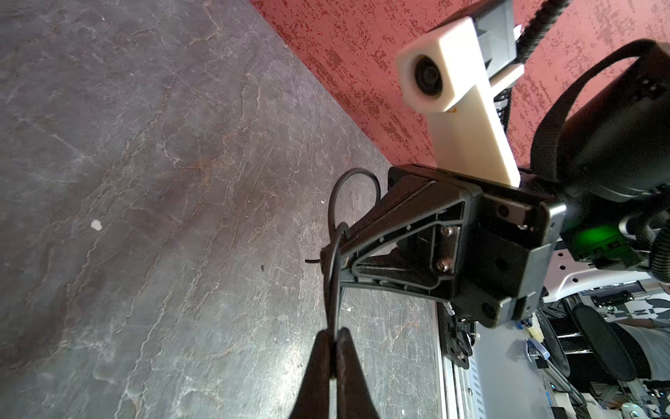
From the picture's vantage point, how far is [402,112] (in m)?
0.567

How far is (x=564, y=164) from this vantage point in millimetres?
149

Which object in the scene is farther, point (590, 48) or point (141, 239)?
point (590, 48)

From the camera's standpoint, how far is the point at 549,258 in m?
0.117

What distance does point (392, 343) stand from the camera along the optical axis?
31.6 centimetres

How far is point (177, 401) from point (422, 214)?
19.1 centimetres

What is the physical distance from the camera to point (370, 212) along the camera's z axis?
138 mm

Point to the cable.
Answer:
(335, 290)

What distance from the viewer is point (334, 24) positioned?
1.612 feet

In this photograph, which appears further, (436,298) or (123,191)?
(123,191)

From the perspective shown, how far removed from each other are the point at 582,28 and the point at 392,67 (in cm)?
32.4

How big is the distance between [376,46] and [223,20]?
0.296 metres

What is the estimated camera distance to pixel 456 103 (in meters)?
0.123

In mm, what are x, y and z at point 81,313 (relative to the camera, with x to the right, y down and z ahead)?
(-153, 60, 144)

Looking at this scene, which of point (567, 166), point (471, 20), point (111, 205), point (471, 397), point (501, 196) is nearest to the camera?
point (471, 20)

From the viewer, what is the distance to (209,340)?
18.1 cm

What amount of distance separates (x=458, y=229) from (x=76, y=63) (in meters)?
0.320

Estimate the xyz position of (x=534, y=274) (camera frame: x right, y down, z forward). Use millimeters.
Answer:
(100, 31, 116)
